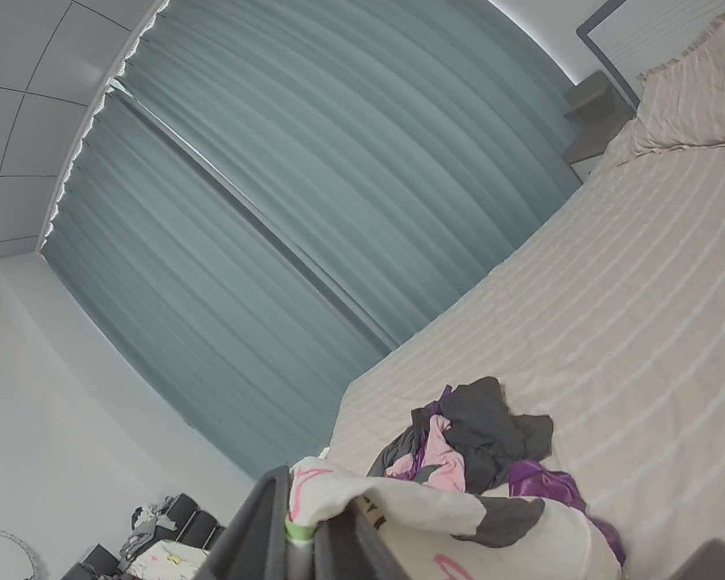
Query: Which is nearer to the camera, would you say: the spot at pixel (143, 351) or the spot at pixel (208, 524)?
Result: the spot at pixel (208, 524)
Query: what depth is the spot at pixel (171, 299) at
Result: 1.7 m
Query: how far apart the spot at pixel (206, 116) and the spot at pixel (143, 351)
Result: 1.7 m
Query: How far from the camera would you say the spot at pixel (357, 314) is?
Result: 1.6 m
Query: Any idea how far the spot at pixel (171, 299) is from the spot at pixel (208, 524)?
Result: 1.6 m
